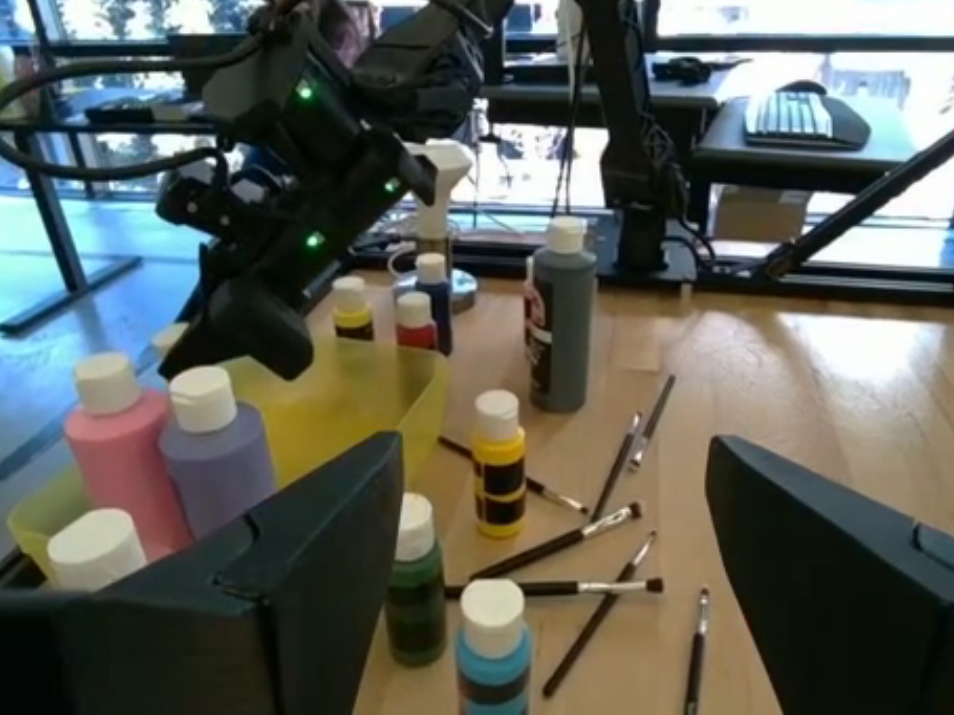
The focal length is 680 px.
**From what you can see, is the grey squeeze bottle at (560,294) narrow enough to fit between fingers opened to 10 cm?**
Yes

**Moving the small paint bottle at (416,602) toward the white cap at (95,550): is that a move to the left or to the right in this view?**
left

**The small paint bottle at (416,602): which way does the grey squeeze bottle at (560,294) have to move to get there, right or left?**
left

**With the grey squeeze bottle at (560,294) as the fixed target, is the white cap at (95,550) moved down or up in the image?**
up

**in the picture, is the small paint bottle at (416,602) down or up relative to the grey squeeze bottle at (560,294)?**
down

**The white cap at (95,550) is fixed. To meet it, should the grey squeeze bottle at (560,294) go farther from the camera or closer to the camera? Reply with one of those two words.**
closer

